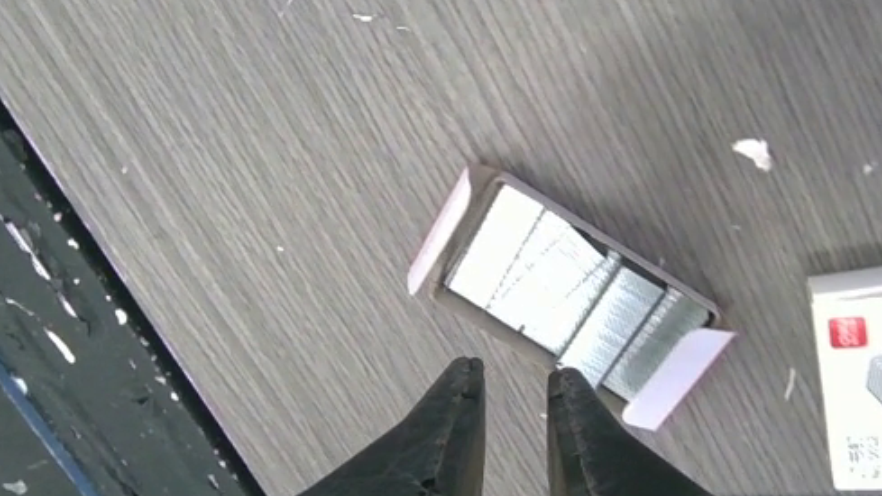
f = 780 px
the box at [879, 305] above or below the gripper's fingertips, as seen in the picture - above
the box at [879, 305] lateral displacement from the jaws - 86 mm right
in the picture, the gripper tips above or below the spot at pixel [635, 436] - above
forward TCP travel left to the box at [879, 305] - 32 mm
